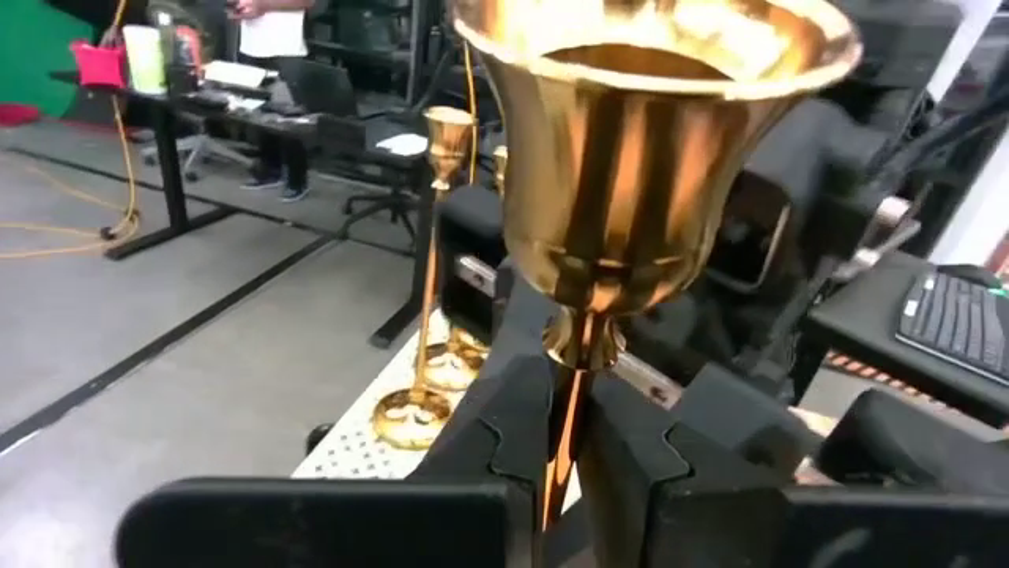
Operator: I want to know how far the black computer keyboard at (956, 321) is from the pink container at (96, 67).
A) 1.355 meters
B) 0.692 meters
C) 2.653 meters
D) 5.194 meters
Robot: C
